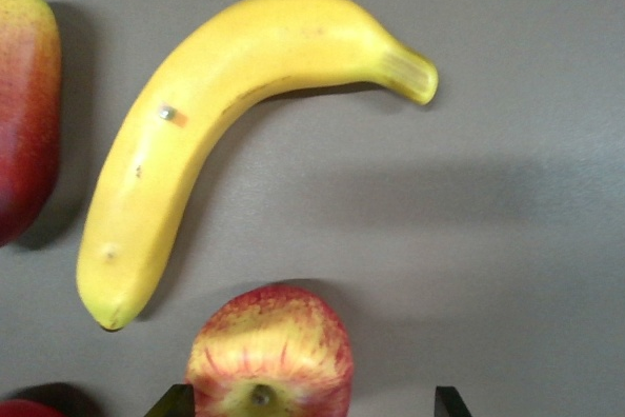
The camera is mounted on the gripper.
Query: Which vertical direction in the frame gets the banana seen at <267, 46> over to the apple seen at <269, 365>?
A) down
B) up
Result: A
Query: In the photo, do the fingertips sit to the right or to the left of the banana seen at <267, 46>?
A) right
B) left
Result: A
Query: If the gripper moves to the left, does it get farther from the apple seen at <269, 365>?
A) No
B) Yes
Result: A
